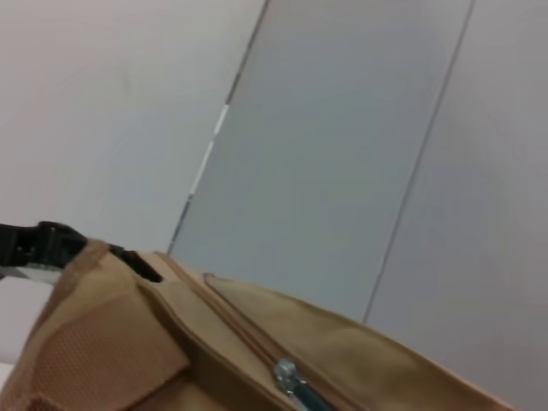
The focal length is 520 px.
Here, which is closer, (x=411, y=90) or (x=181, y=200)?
(x=411, y=90)

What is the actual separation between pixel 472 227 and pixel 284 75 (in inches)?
15.40

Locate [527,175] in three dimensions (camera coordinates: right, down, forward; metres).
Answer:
(0.237, -0.030, 0.499)

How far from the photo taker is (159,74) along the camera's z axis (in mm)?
809

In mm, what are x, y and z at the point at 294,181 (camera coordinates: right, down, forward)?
(20, -35, 708)

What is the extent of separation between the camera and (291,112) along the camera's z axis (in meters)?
0.754

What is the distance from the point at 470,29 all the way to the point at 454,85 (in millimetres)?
68

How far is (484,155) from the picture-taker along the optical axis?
1.754 feet

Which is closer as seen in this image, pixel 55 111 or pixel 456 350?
pixel 456 350

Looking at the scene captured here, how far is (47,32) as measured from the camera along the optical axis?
71.5 cm

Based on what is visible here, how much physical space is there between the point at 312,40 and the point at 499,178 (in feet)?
1.221

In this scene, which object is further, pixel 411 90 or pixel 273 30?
pixel 273 30

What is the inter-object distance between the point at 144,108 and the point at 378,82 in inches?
14.33

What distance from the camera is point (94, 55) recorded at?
75.3 centimetres

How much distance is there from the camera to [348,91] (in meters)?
0.689

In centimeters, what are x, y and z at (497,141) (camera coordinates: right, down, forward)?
(22.0, -6.6, 53.0)

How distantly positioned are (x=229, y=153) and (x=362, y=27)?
27.6 cm

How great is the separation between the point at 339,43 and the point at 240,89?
200mm

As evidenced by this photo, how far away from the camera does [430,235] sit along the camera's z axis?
0.551m

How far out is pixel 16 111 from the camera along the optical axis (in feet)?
2.343

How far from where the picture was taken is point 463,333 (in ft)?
1.626
